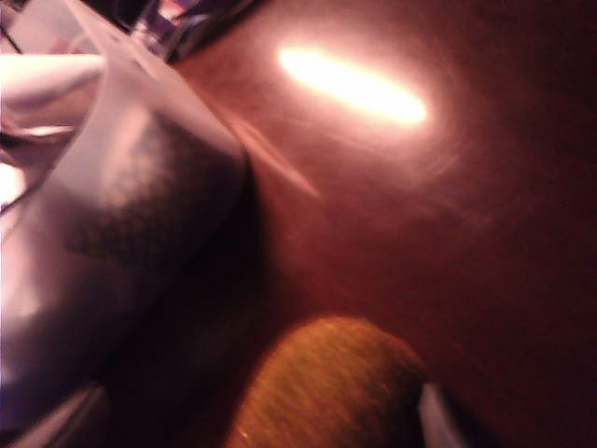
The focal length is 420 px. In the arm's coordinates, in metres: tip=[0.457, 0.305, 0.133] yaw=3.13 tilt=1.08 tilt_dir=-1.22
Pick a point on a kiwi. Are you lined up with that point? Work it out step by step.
Kiwi: at (326, 383)
Spot straight below the gripper: (318, 392)
Error right in the image: about 0.002 m
Error up in the image: about 0.003 m
Image right, in the arm's axes = (cos(yaw), sin(yaw)) = (cos(3.13), sin(3.13)) = (-1.000, 0.012)
Image up, in the arm's axes = (-sin(yaw), cos(yaw)) = (-0.012, -1.000)
Move = error right * image right + error up * image up = 0.002 * (-1.000, 0.012) + 0.003 * (-0.012, -1.000) = (-0.002, -0.003) m
Goal = tip + move = (0.457, 0.305) + (-0.002, -0.003) = (0.455, 0.302) m
Length of the move = sqrt((-0.002)^2 + (-0.003)^2) = 0.004 m
Lined up (within 0.02 m)? 0.004 < 0.02, so yes
